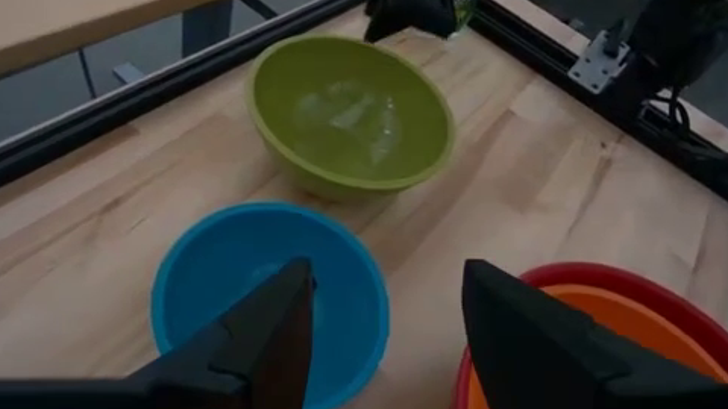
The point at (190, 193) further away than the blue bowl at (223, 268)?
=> yes
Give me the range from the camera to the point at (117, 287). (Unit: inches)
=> 14 in
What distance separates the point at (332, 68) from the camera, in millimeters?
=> 497 mm
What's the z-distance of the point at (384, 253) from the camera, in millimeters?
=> 454 mm
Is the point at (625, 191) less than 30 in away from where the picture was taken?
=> yes
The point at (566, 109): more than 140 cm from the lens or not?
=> no
